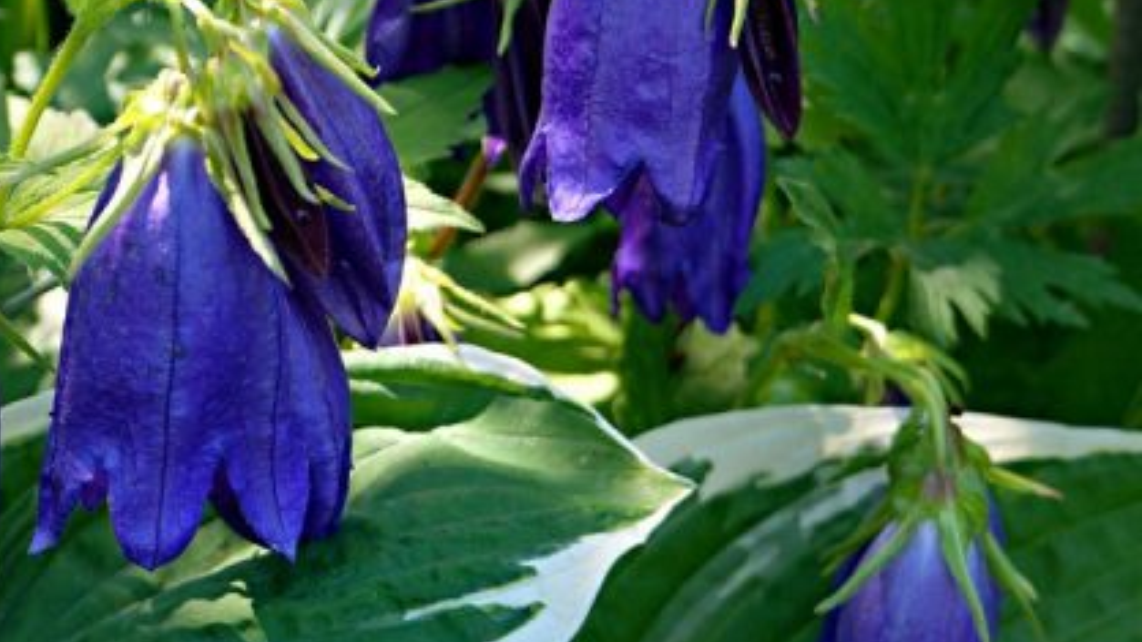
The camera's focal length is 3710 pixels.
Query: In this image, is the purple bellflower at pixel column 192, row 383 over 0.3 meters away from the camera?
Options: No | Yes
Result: Yes
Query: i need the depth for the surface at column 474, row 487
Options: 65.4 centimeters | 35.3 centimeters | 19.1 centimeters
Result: 65.4 centimeters
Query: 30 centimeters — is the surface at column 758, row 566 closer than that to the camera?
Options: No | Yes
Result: No
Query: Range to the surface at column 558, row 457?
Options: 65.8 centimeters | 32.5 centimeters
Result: 65.8 centimeters
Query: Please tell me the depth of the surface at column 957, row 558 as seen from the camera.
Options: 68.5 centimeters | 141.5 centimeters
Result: 68.5 centimeters
